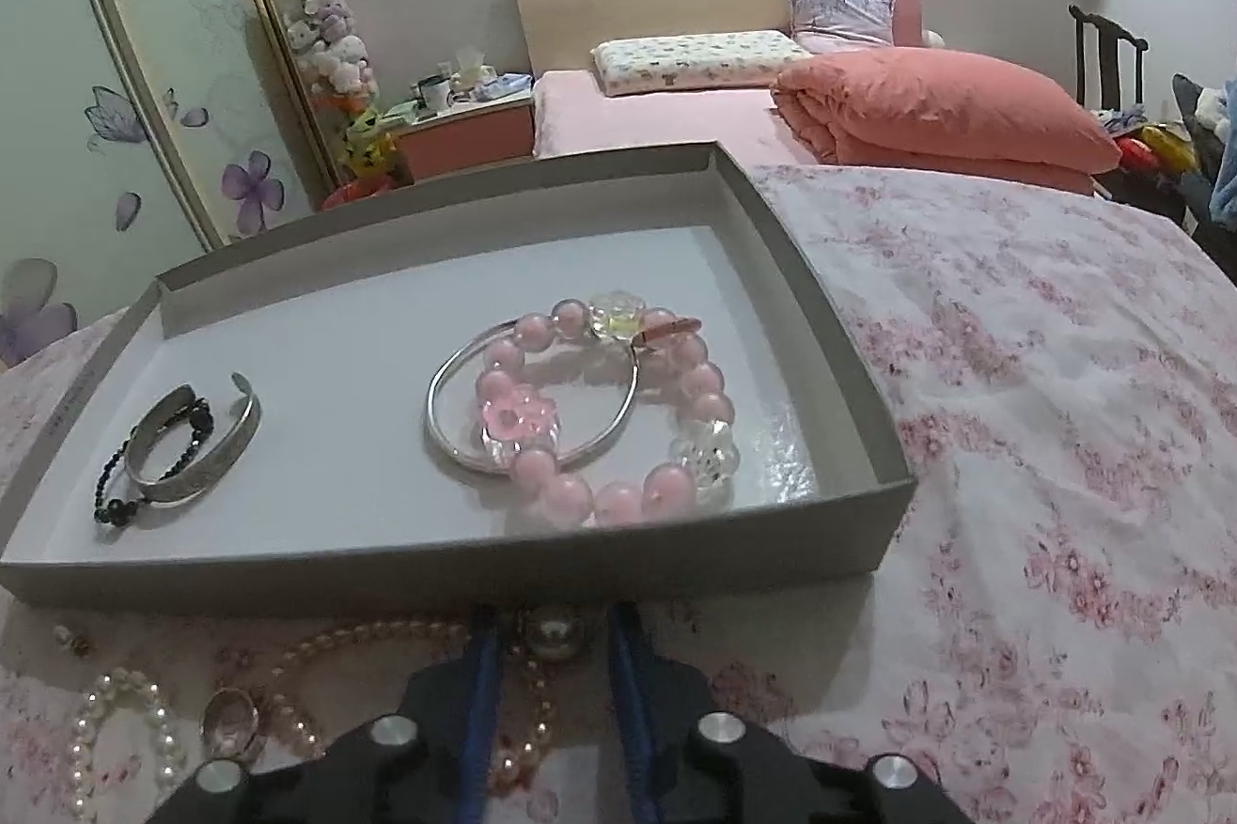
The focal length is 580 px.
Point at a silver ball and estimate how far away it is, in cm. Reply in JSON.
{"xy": [555, 632], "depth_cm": 12.4}
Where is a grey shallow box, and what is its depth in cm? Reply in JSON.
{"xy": [336, 310], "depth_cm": 24.6}
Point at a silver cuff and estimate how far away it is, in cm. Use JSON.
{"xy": [211, 467], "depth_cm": 18.3}
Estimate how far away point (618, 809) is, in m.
0.103
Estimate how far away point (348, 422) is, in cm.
19.2
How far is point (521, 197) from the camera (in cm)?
24.8
